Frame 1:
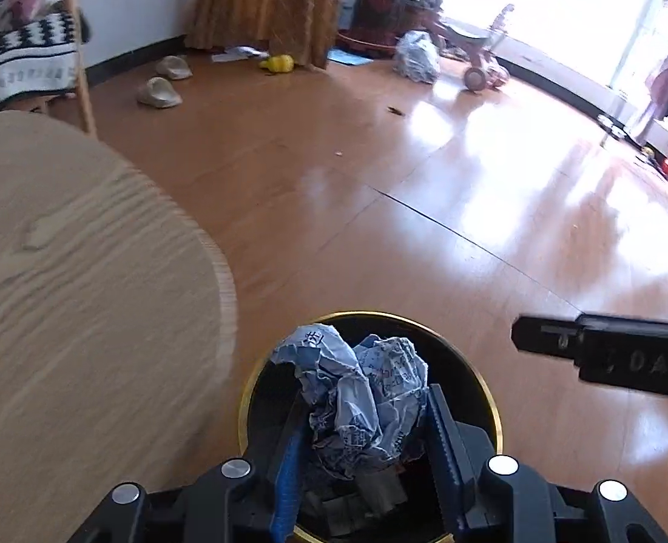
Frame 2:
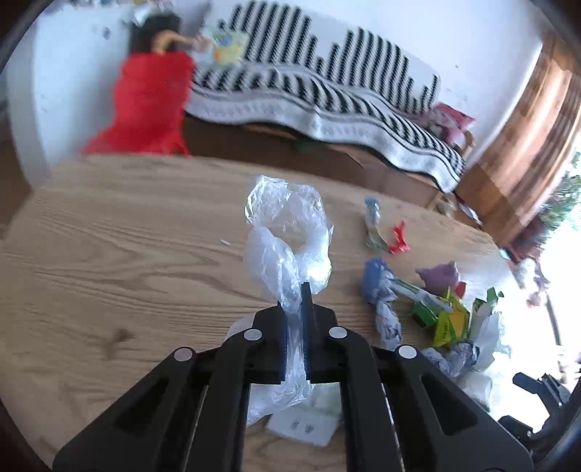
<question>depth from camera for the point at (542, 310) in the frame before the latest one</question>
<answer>Approx. 0.787 metres</answer>
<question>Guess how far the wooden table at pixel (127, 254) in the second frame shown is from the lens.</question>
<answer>Approx. 0.192 metres</answer>
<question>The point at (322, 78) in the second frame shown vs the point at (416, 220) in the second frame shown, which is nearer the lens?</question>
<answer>The point at (416, 220) in the second frame shown</answer>
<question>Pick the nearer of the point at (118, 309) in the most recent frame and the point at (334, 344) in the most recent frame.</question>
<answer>The point at (334, 344) in the most recent frame</answer>
